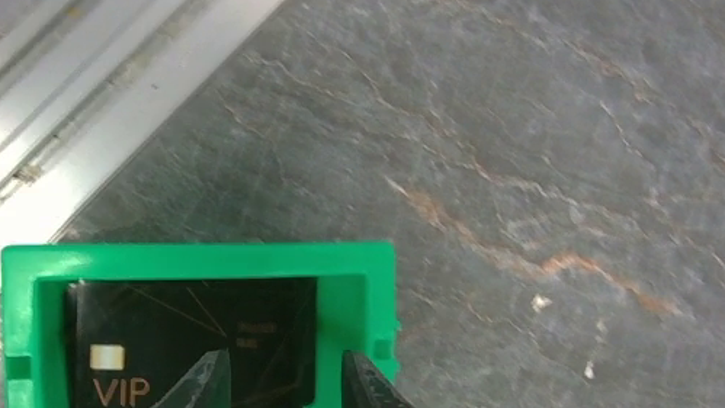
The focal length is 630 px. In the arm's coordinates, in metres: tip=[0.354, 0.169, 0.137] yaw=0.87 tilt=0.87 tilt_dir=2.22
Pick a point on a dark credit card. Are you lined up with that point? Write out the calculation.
Dark credit card: at (148, 323)
Spot straight below the gripper: (227, 328)
Gap right in the picture ~ -0.028 m
Gap up in the picture ~ 0.002 m
Picture right, in the arm's axes = (cos(yaw), sin(yaw)) = (cos(0.87), sin(0.87)) = (0.645, 0.764)
Picture up, in the arm's axes = (-sin(yaw), cos(yaw)) = (-0.764, 0.645)
Move = gap right * picture right + gap up * picture up = -0.028 * (0.645, 0.764) + 0.002 * (-0.764, 0.645) = (-0.020, -0.020) m
Goal = tip + move = (0.354, 0.169) + (-0.020, -0.020) = (0.334, 0.149) m
Length of the move = sqrt((-0.020)**2 + (-0.020)**2) = 0.028 m
Lined up (within 0.02 m)? 0.028 >= 0.02, so no
